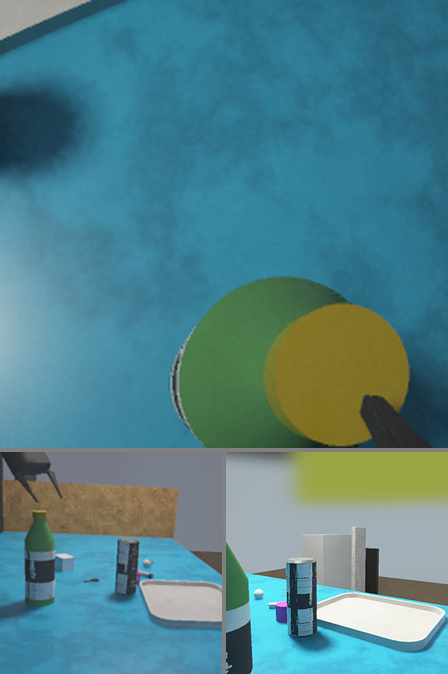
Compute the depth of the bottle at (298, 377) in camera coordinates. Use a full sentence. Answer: The range from the camera to the bottle at (298, 377) is 4.9 inches.
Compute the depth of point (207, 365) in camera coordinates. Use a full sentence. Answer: The range from the camera to point (207, 365) is 6.7 inches.
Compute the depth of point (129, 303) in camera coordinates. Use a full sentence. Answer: The range from the camera to point (129, 303) is 12.6 inches.
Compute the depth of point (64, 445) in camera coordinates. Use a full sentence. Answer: The range from the camera to point (64, 445) is 11.7 inches.
